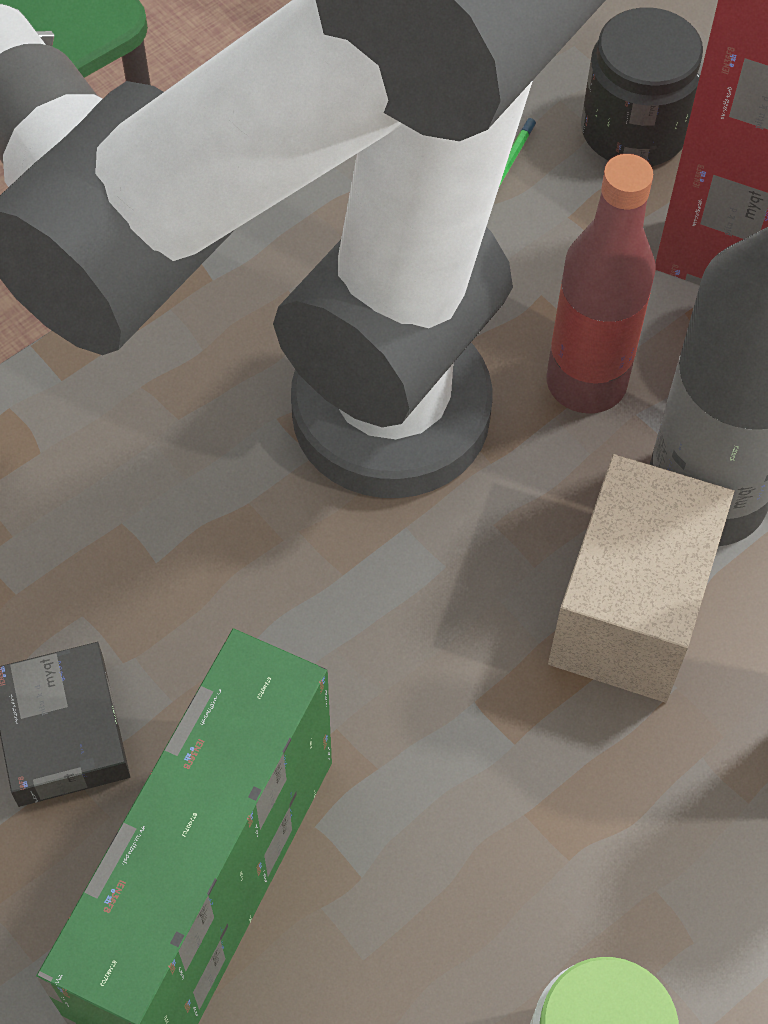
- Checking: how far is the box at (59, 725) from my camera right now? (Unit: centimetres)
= 111.2
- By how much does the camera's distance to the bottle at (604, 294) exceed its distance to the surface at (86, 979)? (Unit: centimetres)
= 22.9
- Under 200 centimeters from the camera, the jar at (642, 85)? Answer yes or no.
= yes
